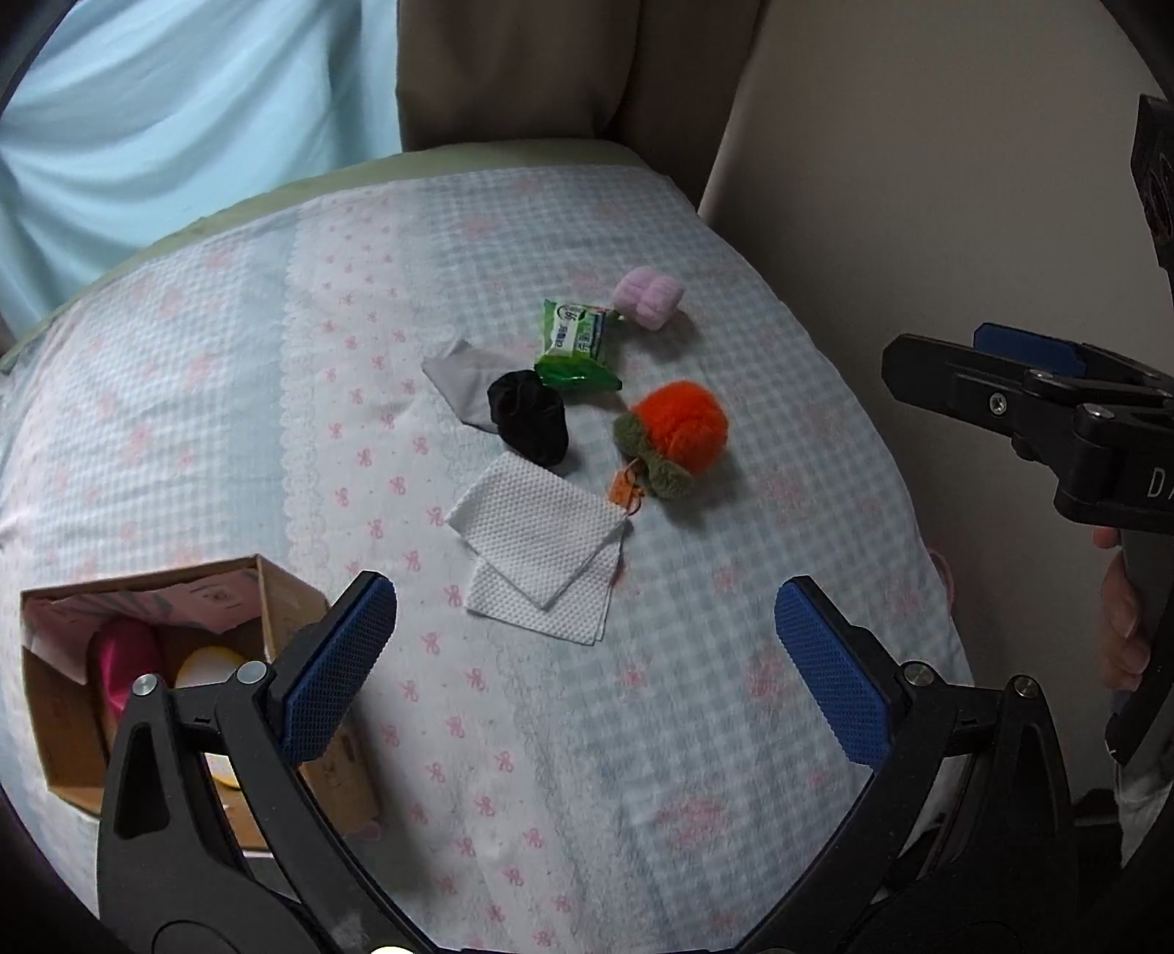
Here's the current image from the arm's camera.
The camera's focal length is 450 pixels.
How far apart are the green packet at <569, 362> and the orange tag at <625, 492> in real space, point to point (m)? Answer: 0.111
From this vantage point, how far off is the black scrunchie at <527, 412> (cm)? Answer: 32.3
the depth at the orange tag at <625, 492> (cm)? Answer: 34.3
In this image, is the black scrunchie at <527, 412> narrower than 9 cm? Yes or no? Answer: Yes
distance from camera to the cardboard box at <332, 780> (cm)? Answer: 16.8
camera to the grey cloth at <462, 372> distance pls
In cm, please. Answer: 37.6
